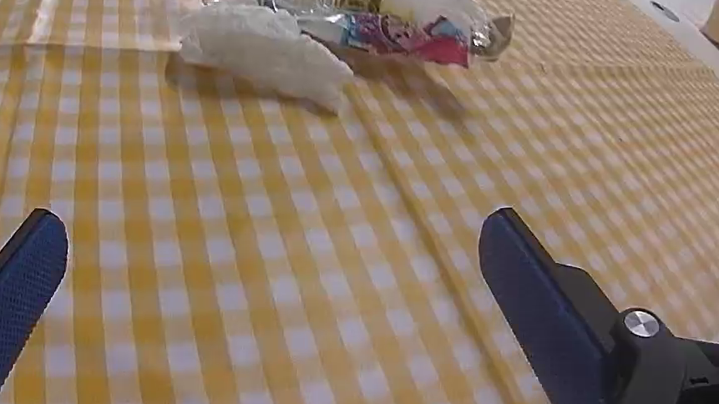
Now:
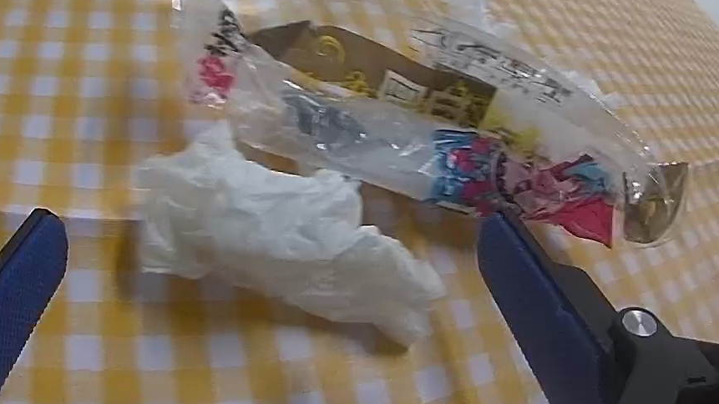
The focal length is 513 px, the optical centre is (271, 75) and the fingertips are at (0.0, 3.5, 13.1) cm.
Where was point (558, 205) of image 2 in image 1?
[424, 42]
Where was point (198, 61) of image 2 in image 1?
out of view
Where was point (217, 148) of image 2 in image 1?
[221, 4]
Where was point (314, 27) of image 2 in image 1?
out of view
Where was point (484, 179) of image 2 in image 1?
[375, 28]
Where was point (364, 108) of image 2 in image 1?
[302, 1]
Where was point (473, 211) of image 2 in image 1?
[371, 48]
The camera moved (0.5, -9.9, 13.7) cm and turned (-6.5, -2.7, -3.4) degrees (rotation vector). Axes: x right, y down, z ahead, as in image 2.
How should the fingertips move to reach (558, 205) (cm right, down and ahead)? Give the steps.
Same point in image 1: (424, 42)
Lens distortion: too large to triangulate
Estimated depth: about 17.0 cm
Right of the camera: about 11.0 cm
Down from the camera: about 5.0 cm
Offset = (right, down, depth) - fingertips = (11.0, 5.0, 17.0) - (0.0, 3.5, 13.1) = (11.0, 1.5, 3.9) cm
Between the fingers? no
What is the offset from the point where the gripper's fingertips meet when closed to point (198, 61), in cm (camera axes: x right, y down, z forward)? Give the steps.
Same point in image 1: out of view, so can't triangulate
Estimated depth: about 18.5 cm
Right of the camera = (x - centre x) * depth / focal length = (198 - 271) * 18.5 / 513 = -2.6 cm
Down from the camera = (y - centre y) * depth / focal length = (61 - 75) * 18.5 / 513 = -0.5 cm
Offset = (right, down, depth) - fingertips = (-2.6, -0.5, 18.5) - (0.0, 3.5, 13.1) = (-2.6, -4.0, 5.4) cm
Between the fingers? no
